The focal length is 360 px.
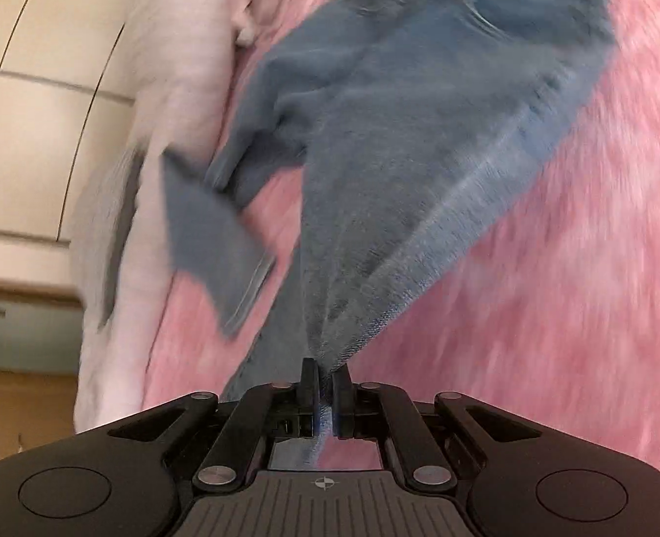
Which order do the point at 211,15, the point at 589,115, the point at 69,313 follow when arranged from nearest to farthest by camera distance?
the point at 589,115
the point at 211,15
the point at 69,313

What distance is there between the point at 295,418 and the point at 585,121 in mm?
251

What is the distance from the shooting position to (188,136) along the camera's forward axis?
0.607 metres

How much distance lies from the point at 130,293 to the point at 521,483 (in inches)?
31.92

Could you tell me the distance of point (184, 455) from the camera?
6.7 centimetres

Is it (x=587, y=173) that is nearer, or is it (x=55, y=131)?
(x=587, y=173)

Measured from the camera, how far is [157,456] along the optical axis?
5.9 cm

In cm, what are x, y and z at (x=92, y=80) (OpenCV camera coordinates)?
(-124.7, -100.7, 143.4)

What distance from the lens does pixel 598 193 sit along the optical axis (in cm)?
18.5

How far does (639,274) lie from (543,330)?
76mm

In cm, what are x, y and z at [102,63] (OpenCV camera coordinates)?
(-118.9, -109.2, 142.0)

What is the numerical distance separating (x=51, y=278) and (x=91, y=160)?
0.790 metres

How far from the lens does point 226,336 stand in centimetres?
52.1

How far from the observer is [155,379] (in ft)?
2.474

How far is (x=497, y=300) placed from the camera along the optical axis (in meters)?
0.239

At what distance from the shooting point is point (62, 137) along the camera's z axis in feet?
4.845

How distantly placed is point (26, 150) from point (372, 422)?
2184 mm

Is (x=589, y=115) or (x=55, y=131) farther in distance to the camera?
(x=55, y=131)

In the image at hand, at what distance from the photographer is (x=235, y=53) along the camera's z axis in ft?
2.107

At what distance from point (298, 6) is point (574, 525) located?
0.681 metres

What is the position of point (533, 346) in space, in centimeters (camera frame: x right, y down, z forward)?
(13.5, 5.1, 21.0)

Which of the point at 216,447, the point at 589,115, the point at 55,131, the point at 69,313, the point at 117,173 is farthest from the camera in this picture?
the point at 69,313
